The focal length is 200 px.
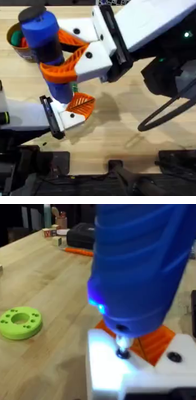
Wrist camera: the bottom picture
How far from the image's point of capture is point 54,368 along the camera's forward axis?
0.336 metres

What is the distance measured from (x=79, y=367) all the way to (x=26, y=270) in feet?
1.339

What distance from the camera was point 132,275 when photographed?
0.082 metres

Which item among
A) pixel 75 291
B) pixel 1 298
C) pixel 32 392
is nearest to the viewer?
pixel 32 392

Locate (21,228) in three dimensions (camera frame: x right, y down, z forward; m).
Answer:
(-0.855, -0.818, 2.153)

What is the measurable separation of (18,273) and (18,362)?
343mm

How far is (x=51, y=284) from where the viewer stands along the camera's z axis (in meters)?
0.561

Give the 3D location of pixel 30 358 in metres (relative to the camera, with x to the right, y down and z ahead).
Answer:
(-0.121, 0.102, 0.346)

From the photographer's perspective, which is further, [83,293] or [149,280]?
[83,293]

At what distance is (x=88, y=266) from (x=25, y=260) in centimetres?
22.3

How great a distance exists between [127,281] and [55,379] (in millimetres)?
283

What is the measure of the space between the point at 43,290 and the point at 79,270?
16.3cm

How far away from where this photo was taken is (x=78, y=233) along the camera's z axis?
794 mm

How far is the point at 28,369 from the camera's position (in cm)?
32.8

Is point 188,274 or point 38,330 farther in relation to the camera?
point 188,274

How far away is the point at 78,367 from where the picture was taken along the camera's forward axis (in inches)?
13.54

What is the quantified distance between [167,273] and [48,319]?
38.5 cm

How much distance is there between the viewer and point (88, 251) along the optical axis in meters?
0.796

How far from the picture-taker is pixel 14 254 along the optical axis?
0.721m

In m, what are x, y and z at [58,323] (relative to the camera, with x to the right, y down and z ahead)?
(-0.087, 0.047, 0.430)

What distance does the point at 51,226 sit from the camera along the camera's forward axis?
964mm

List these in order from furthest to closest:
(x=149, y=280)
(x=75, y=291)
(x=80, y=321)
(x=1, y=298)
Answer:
(x=75, y=291) > (x=1, y=298) > (x=80, y=321) > (x=149, y=280)
